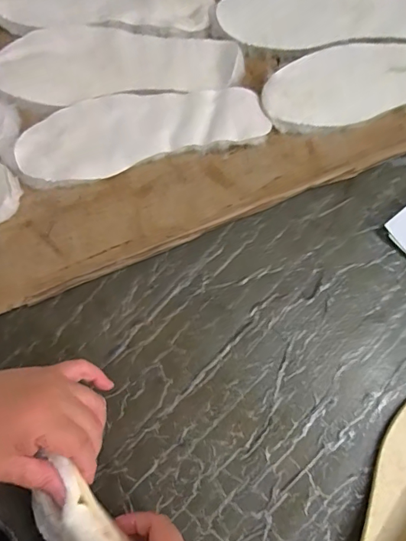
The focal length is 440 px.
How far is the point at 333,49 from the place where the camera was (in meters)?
0.516

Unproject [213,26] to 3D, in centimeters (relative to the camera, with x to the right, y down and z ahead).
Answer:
(1.1, -26.4, 53.4)

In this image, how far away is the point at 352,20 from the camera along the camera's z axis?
527mm

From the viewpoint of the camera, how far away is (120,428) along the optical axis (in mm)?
405

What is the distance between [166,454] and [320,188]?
0.317m

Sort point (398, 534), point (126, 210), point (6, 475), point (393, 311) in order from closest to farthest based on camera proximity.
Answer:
point (6, 475)
point (398, 534)
point (393, 311)
point (126, 210)

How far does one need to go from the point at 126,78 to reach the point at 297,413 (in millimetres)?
404

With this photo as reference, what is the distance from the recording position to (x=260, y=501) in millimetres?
376

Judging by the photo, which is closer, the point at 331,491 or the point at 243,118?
the point at 331,491

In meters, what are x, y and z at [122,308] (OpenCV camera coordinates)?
(-0.084, 0.042, 0.450)

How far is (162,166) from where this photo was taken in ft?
1.617

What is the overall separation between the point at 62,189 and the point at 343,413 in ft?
1.203

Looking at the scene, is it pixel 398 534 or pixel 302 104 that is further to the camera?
pixel 302 104

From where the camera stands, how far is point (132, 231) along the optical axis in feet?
1.549

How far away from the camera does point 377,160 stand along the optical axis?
491 mm

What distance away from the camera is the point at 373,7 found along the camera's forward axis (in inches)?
21.04

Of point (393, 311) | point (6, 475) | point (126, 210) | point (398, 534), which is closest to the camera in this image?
point (6, 475)

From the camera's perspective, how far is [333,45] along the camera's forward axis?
519 mm

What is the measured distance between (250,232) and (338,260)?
3.73 inches

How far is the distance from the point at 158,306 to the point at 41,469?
0.655 ft

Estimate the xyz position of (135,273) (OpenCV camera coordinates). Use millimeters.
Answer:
(-71, 7, 464)

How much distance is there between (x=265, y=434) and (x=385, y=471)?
109 millimetres

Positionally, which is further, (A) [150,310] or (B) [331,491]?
(A) [150,310]
